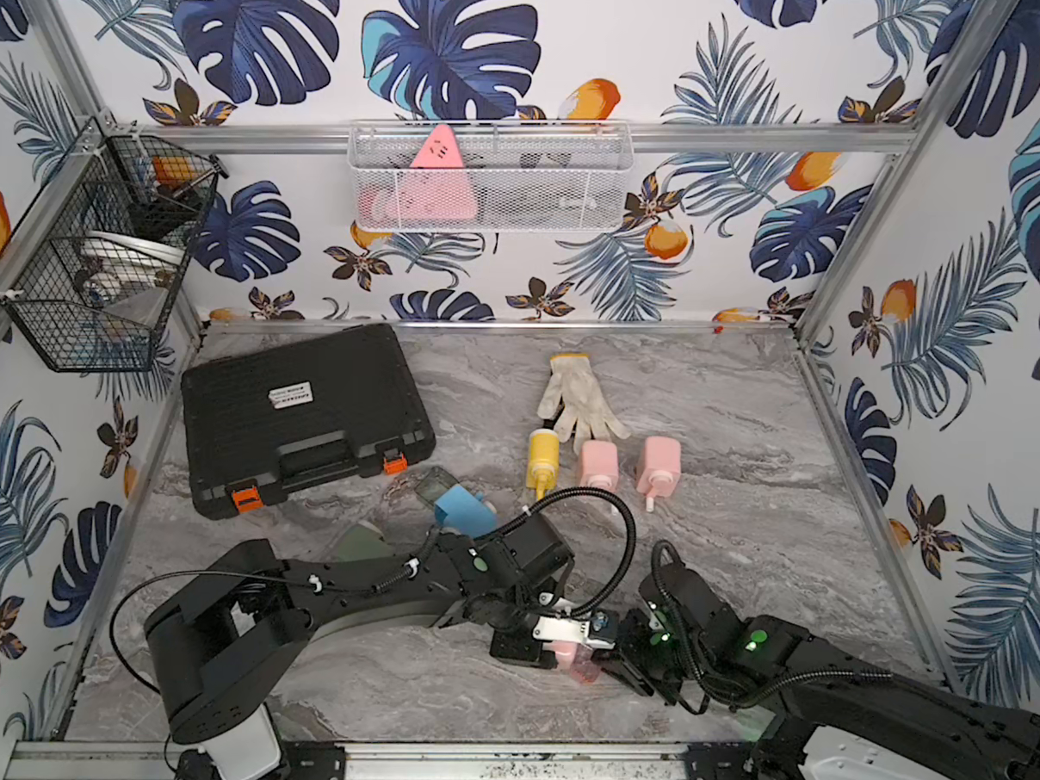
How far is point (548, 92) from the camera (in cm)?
92.0
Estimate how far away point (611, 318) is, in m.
1.288
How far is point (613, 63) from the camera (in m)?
0.886
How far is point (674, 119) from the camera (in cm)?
94.7
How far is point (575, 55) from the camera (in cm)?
87.6
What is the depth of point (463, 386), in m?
1.156
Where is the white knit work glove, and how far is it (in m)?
(576, 393), 1.105 m
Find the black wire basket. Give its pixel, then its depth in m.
(89, 278), 0.850 m
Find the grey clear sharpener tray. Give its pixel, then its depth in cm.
(433, 481), 102.1 cm
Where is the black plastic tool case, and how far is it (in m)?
(263, 424), 1.021 m
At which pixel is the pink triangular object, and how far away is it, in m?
(436, 187), 0.922 m
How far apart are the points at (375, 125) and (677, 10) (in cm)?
43.3
